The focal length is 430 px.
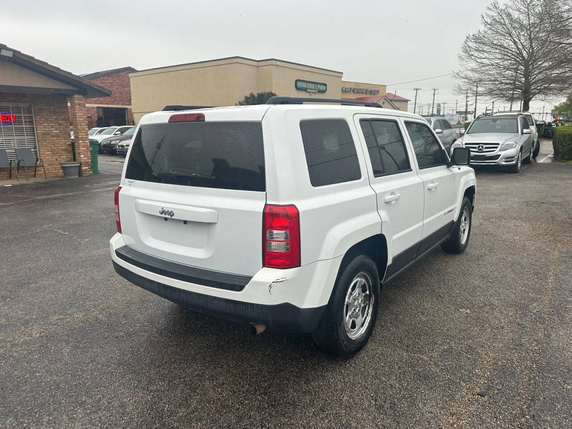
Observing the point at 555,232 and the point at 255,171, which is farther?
the point at 555,232

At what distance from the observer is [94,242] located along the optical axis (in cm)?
654

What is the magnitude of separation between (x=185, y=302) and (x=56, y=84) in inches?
525

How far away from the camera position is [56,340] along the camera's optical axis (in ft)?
11.7

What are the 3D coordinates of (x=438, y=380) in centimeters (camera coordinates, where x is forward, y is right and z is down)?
(297, 106, 115)

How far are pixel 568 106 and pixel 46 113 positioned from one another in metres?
55.5

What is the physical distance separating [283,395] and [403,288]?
7.28ft

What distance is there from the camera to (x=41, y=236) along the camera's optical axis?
6922 millimetres

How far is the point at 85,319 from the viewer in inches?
156

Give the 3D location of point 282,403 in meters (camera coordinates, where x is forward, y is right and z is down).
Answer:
(2.76, -0.02, 1.22)

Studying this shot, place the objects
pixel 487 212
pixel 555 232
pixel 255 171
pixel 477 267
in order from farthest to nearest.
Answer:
1. pixel 487 212
2. pixel 555 232
3. pixel 477 267
4. pixel 255 171

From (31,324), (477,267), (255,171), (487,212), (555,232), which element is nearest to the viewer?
(255,171)

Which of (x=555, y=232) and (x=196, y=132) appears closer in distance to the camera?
(x=196, y=132)

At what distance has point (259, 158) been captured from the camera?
106 inches

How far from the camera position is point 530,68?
3016 centimetres

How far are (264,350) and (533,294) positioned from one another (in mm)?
2907

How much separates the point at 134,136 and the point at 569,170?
14.7 meters

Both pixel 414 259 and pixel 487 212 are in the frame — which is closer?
pixel 414 259

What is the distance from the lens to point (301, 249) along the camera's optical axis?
2.66 metres

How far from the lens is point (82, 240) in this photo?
21.9ft

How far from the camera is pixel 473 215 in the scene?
26.4 ft

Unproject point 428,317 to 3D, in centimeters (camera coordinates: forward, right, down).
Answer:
(391, 130, 94)

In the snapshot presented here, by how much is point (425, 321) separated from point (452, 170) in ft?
6.51
